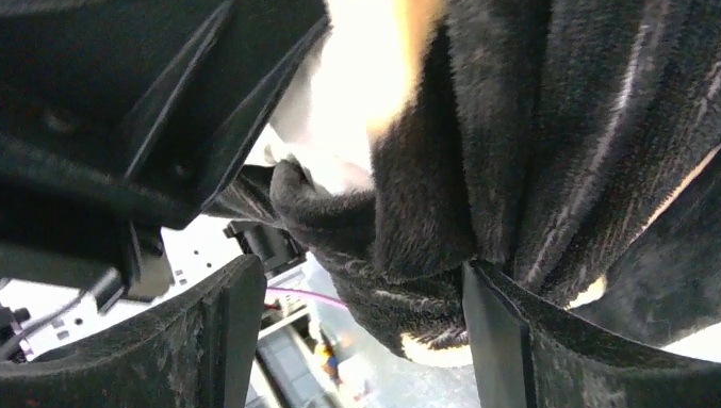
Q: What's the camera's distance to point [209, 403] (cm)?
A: 10.1
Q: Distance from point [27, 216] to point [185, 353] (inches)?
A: 1.7
